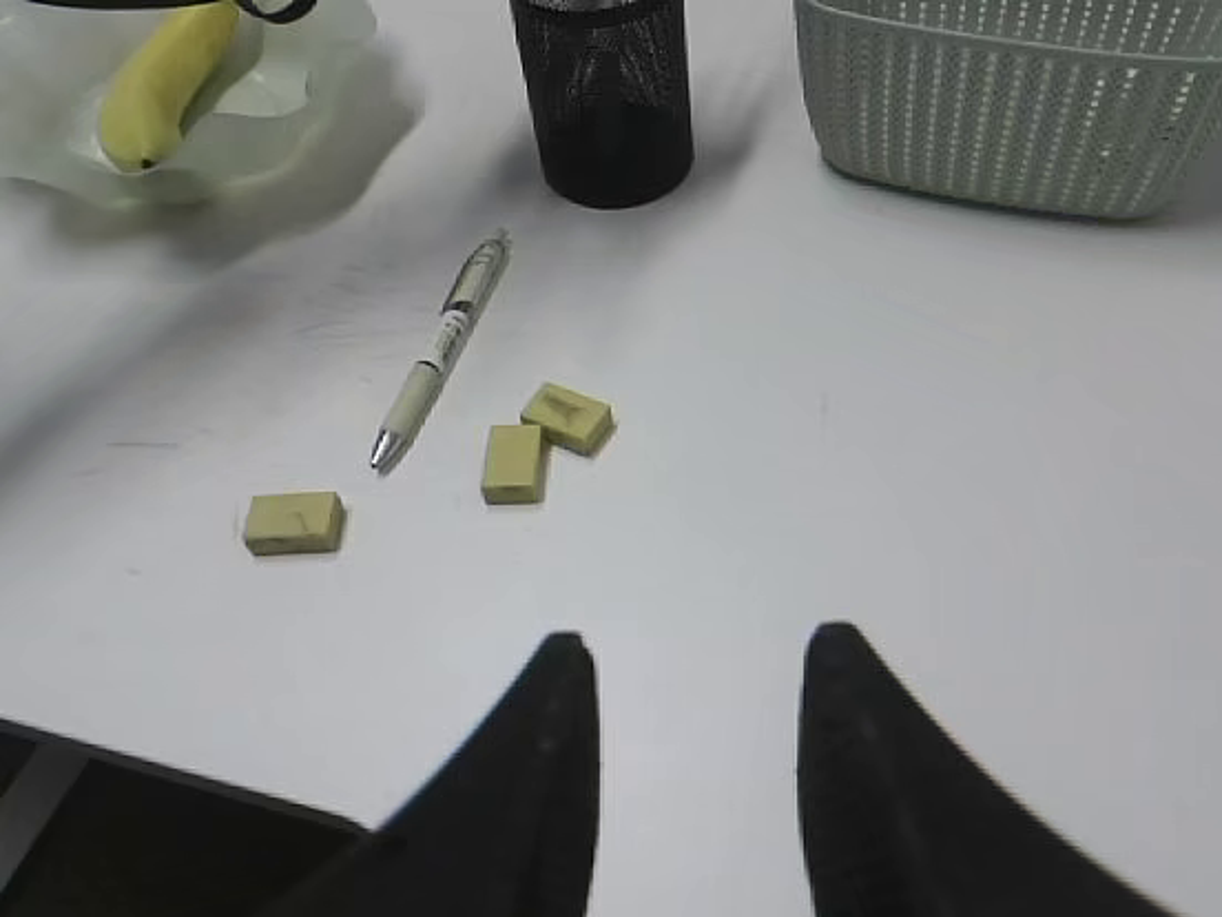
The erasers at pixel (514, 464) and the pen holder at pixel (603, 100): which of them is farther from the lens?
Comparing the erasers at pixel (514, 464) with the pen holder at pixel (603, 100), the object at greater depth is the pen holder.
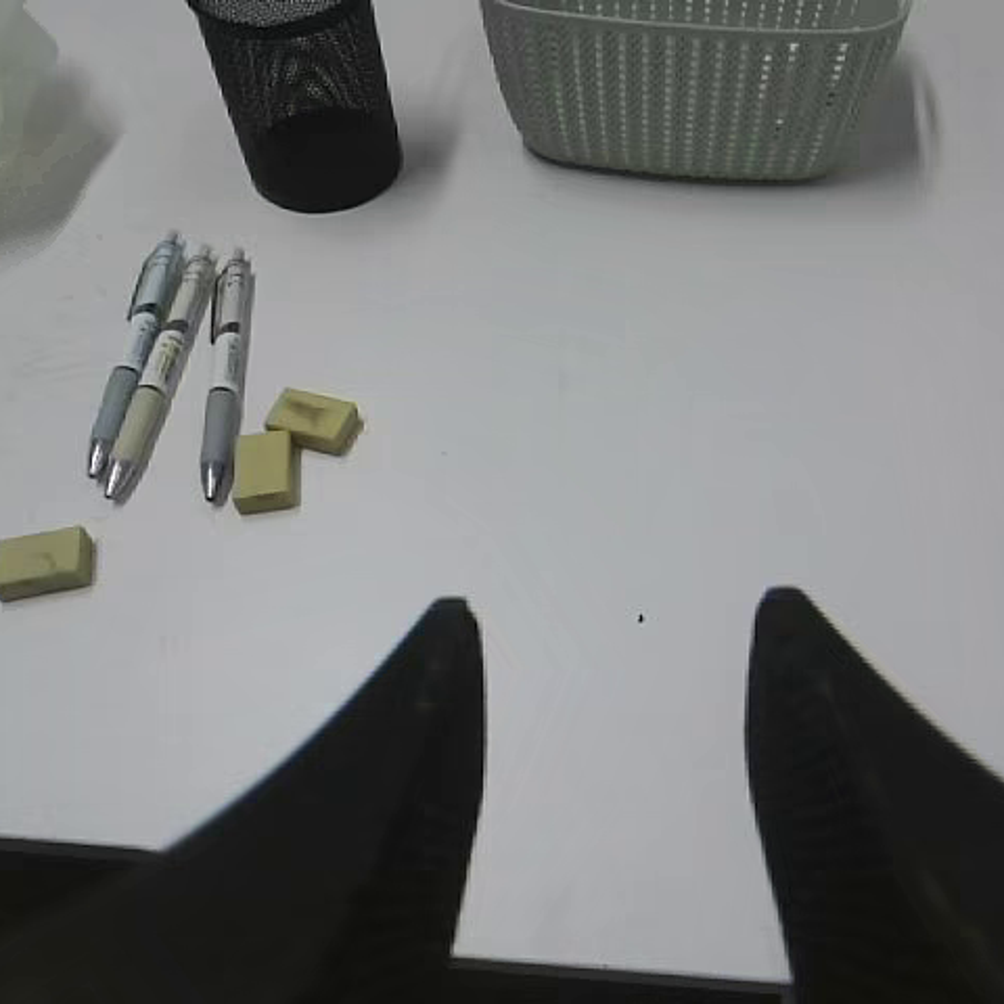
The erasers at pixel (266, 471) and the basket at pixel (691, 86): which of them is farther from the lens?
Comparing the erasers at pixel (266, 471) with the basket at pixel (691, 86), the object at greater depth is the basket.
